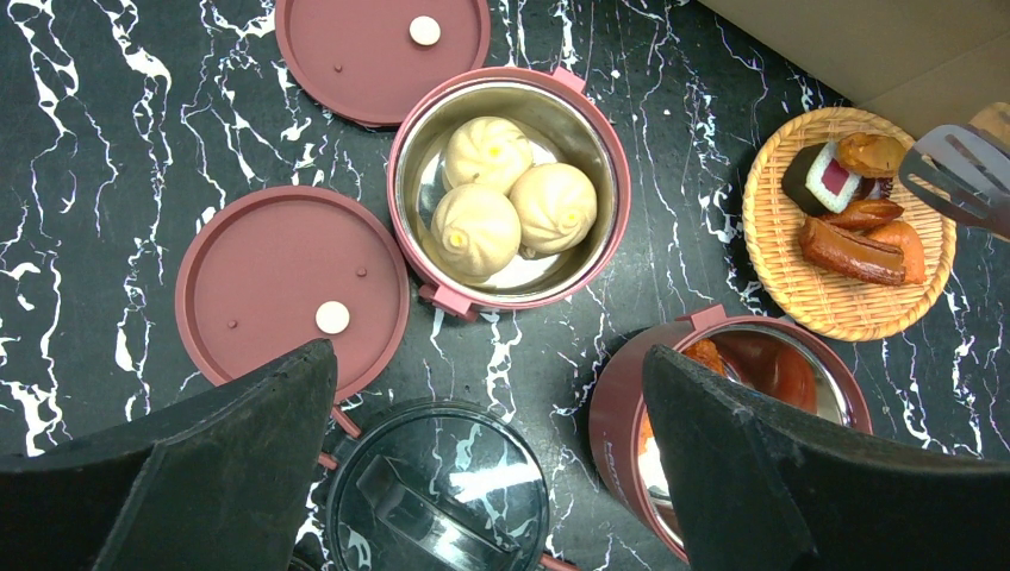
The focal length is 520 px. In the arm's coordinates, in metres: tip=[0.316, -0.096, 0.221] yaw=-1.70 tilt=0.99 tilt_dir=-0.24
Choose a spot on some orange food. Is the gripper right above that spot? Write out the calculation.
Orange food: pixel (896, 232)
Spot straight below the gripper: (441, 346)
Error right in the image ≈ 0.332 m
Error up in the image ≈ 0.083 m
Image right, in the arm's axes = (cos(yaw), sin(yaw)) = (cos(-1.70), sin(-1.70)) = (-0.129, -0.992)
Image up, in the arm's axes = (-sin(yaw), cos(yaw)) = (0.992, -0.129)
Move = error right · image right + error up · image up = 0.332 · (-0.129, -0.992) + 0.083 · (0.992, -0.129) = (0.040, -0.340) m
Target = tip + move = (0.316, -0.096) + (0.040, -0.340) = (0.356, -0.436) m
Length of the move = √(0.040² + (-0.340)²) = 0.342 m
Lined up (within 0.02 m)? 0.342 ≥ 0.02, so no
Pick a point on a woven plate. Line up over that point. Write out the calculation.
Woven plate: pixel (850, 309)
Spot straight below the gripper: (441, 346)
Error right in the image ≈ 0.305 m
Error up in the image ≈ 0.027 m
Image right, in the arm's axes = (cos(yaw), sin(yaw)) = (cos(-1.70), sin(-1.70)) = (-0.129, -0.992)
Image up, in the arm's axes = (-sin(yaw), cos(yaw)) = (0.992, -0.129)
Move = error right · image right + error up · image up = 0.305 · (-0.129, -0.992) + 0.027 · (0.992, -0.129) = (-0.013, -0.306) m
Target = tip + move = (0.316, -0.096) + (-0.013, -0.306) = (0.303, -0.402) m
Length of the move = √((-0.013)² + (-0.306)²) = 0.306 m
Lined up already (within 0.02 m)? 0.306 ≥ 0.02, so no
